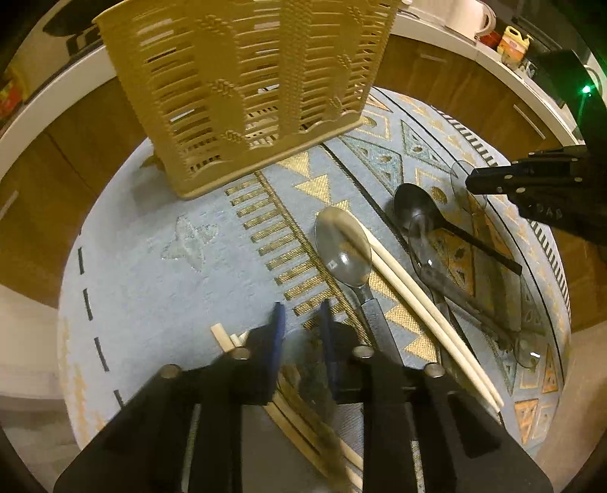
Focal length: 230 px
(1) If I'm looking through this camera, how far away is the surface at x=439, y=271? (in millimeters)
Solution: 149 mm
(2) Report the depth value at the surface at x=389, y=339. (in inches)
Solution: 5.0 in
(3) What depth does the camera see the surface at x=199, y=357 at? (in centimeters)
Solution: 11.8 cm
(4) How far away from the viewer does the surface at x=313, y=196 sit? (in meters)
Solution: 0.164 m
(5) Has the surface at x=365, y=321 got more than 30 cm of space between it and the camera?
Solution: no
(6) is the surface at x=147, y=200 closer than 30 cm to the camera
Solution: yes
